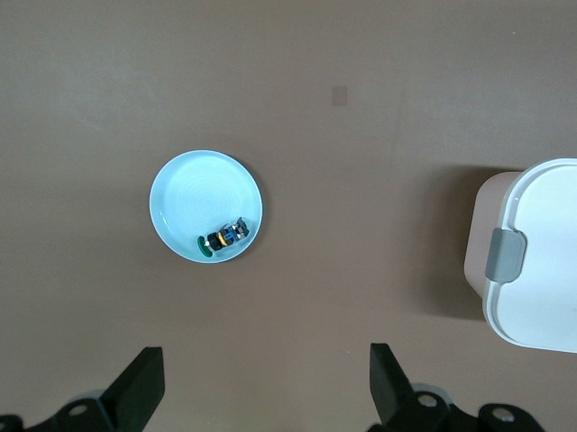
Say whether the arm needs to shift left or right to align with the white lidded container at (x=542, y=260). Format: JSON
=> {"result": "right"}
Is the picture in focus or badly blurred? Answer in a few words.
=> Mostly in focus.
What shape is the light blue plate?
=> The light blue plate is round.
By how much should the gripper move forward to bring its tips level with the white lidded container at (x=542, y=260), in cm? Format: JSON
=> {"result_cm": 25.2}
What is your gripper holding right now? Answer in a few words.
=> Nothing; it's empty.
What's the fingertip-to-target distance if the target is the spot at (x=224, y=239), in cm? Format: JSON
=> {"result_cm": 39.8}
